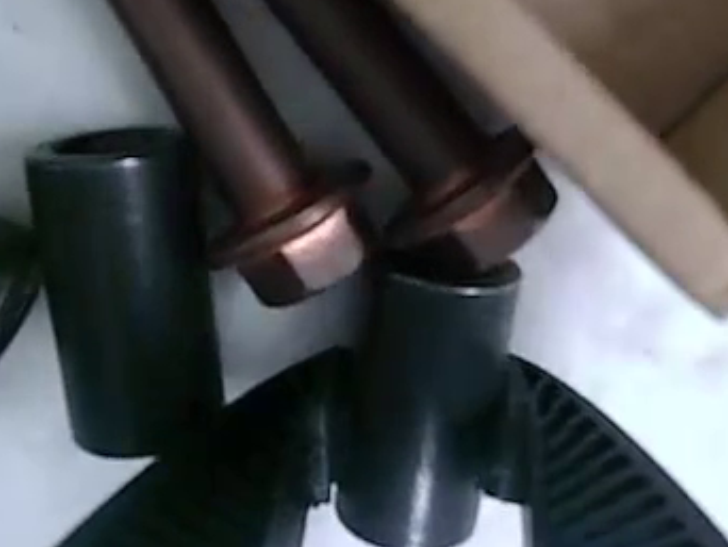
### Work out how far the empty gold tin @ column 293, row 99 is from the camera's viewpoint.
no empty gold tin in view

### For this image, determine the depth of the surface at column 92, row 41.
approximately 10.5 centimeters

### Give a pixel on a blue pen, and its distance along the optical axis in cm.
not in the image

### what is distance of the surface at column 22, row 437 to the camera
approximately 12.2 centimeters

